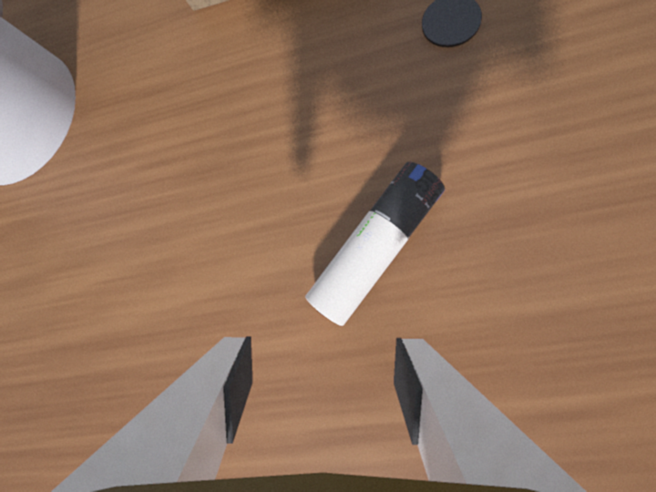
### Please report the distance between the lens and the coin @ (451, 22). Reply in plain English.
The coin @ (451, 22) appears at a camera distance of 15.7 centimeters.

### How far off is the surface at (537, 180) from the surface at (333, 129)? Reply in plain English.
The distance of the surface at (333, 129) from the surface at (537, 180) is about 8.5 centimeters.

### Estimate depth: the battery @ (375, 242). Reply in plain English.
Relative to the camera, the battery @ (375, 242) sits at a depth of 13.1 centimeters.

